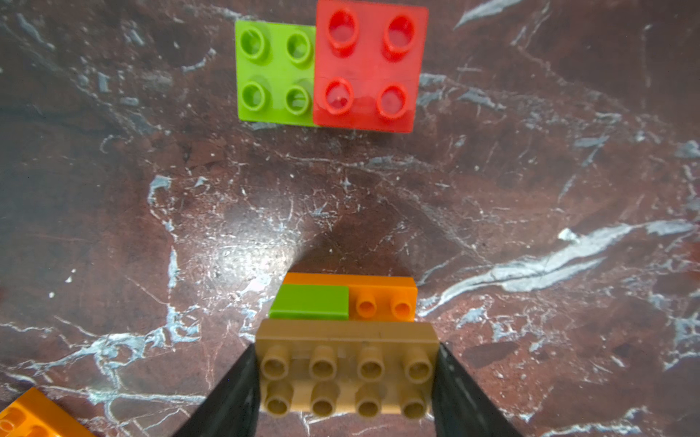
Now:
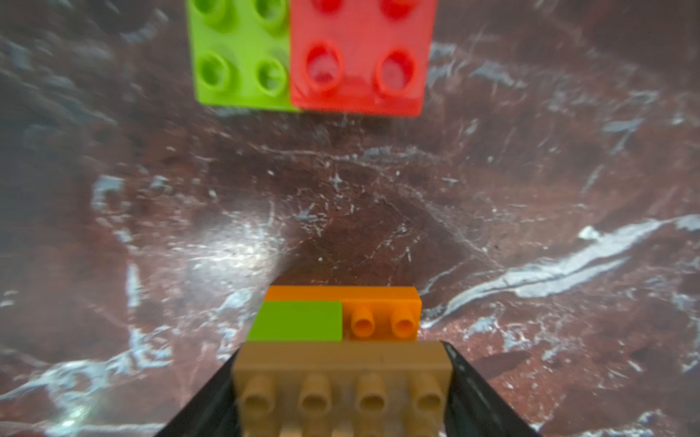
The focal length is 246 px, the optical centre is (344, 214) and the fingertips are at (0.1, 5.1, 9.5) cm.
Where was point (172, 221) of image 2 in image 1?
[210, 214]
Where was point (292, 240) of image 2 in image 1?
[308, 233]
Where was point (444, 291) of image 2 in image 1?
[438, 283]
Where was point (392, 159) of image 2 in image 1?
[393, 167]
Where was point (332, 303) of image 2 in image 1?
[340, 288]
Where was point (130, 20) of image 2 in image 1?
[190, 57]
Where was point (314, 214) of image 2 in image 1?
[327, 211]
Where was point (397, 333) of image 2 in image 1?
[396, 315]
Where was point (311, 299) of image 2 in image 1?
[322, 284]
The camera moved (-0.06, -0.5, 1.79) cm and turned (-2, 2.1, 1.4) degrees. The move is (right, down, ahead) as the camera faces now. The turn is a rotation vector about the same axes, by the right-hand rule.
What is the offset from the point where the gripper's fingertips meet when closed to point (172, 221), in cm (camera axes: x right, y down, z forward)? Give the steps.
Match in image 1: (210, 214)
Lens distortion: small
With the camera's turn undone = (210, 214) rotated by (2, -2.1, -1.4) degrees = (198, 209)
Shift in x = 198 - 172 = 26 px
Pixels from centre = 198 - 344 = -146 px
Depth = (focal length × move right - pixels from centre × move ahead) / shift = (246 × (-0.06) - (-146) × 1.79) / 26 = (-14.76 - (-261.34)) / 26 = 246.58 / 26 = 9.5 cm
Right of the camera = (x - centre x) × depth / focal length = (172 - 344) × 9.5 / 246 = -6.6 cm
Down from the camera = (y - centre y) × depth / focal length = (221 - 214) × 9.5 / 246 = 0.3 cm
From the fingertips = (right, down, depth) - fingertips = (-6.6, 0.3, 9.5) - (0.1, 5.1, 9.5) = (-6.7, -4.8, 0.0) cm
Would the fingertips close on that exact spot? no
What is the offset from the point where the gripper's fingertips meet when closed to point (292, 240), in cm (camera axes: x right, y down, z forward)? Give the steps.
Match in image 1: (308, 233)
Lens distortion: small
With the camera's turn undone = (308, 233) rotated by (2, -2.1, -1.4) degrees = (299, 225)
Shift in y = 225 - 240 = -15 px
Pixels from centre = 225 - 214 = 11 px
Depth = (focal length × move down - pixels from centre × move ahead) / shift = (246 × (-0.5) - 11 × 1.79) / (-15) = (-123 - 19.69) / (-15) = -142.69 / (-15) = 9.5 cm
Right of the camera = (x - centre x) × depth / focal length = (292 - 344) × 9.5 / 246 = -2.0 cm
Down from the camera = (y - centre y) × depth / focal length = (240 - 214) × 9.5 / 246 = 1.0 cm
From the fingertips = (right, down, depth) - fingertips = (-2.0, 1.0, 9.5) - (0.1, 5.1, 9.5) = (-2.1, -4.1, 0.0) cm
Would the fingertips close on that exact spot? no
